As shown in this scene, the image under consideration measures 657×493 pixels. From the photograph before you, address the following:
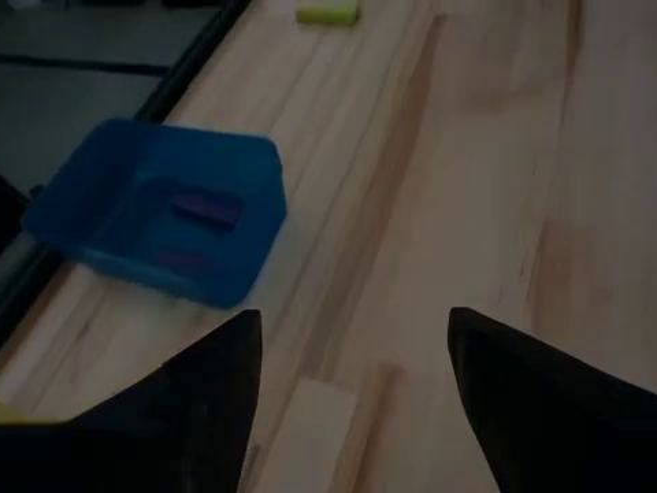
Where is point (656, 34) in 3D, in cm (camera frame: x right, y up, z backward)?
(30.1, 19.4, -41.3)

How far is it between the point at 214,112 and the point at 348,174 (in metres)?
0.181

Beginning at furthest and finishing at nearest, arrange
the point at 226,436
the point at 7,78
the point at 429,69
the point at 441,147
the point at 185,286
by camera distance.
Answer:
the point at 7,78
the point at 429,69
the point at 441,147
the point at 185,286
the point at 226,436

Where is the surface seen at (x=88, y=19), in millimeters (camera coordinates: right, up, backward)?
(-1407, 1328, -2539)

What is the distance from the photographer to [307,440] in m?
0.276

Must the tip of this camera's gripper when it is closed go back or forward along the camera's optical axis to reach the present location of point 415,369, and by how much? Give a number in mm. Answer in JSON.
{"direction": "forward", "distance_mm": 179}

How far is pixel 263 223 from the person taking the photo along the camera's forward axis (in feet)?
1.104

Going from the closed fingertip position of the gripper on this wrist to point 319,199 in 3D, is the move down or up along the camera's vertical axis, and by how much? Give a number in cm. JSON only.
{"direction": "up", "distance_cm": 6.0}

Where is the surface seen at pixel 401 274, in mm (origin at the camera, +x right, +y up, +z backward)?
(53, -21, -327)

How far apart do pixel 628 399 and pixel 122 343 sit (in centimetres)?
34.6

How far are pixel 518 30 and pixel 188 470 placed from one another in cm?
51.0

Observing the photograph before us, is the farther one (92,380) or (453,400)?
(92,380)

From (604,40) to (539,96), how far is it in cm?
9.7

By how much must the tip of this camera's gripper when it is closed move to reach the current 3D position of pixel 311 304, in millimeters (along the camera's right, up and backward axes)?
(-20, -23, -217)

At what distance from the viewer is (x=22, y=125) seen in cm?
207.7

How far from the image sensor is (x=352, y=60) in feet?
1.557

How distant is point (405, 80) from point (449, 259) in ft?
0.687

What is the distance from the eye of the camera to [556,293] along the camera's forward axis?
0.982ft

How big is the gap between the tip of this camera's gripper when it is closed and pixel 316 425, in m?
0.195

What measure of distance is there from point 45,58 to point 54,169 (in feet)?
3.216

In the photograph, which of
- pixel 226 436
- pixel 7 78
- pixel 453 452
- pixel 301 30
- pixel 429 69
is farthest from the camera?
pixel 7 78

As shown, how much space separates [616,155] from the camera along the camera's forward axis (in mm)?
350

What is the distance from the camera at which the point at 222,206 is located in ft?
1.261

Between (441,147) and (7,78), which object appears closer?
(441,147)

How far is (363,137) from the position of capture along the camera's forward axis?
0.410 m

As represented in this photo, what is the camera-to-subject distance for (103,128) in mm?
383
